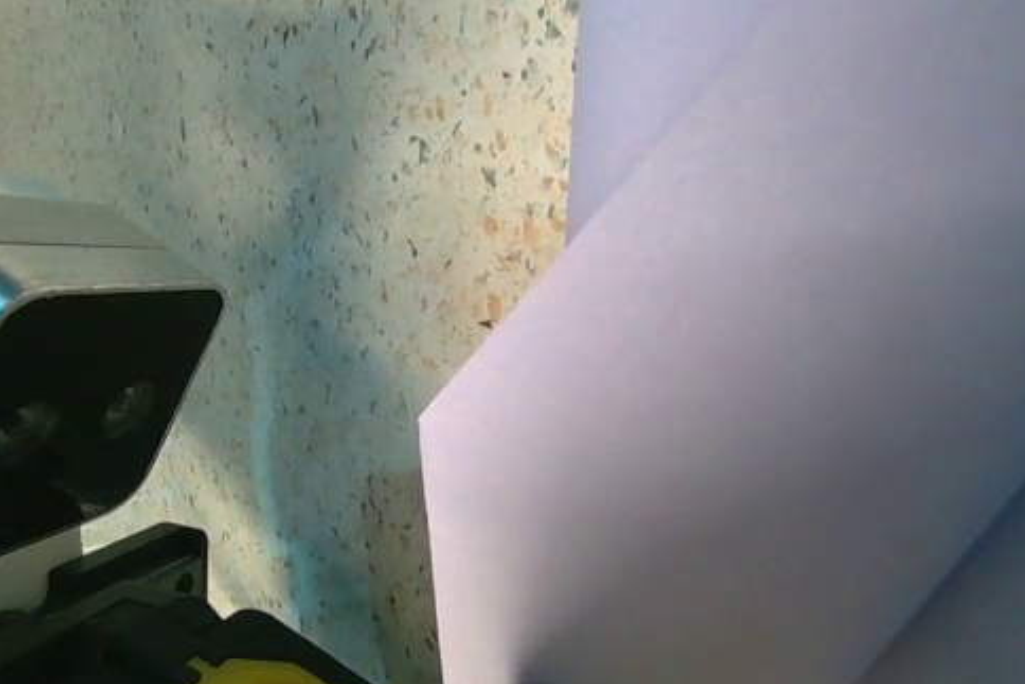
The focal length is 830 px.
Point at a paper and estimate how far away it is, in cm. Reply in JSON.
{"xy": [858, 289], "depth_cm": 7.0}
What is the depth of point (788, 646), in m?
0.083
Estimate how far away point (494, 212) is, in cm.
11.7
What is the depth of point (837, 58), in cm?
6.9
